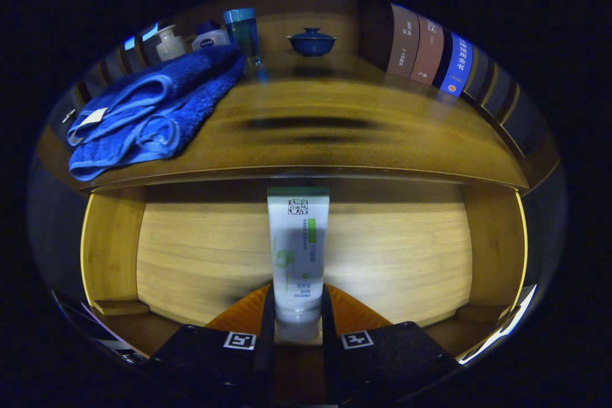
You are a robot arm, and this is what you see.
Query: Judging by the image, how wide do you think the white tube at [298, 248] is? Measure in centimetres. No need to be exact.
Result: 3
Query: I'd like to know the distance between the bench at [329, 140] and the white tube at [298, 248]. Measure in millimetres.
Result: 73
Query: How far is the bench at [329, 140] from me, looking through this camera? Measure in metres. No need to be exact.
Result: 0.09
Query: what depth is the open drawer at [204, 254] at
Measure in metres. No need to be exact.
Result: 0.20
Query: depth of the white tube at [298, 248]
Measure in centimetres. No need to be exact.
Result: 11
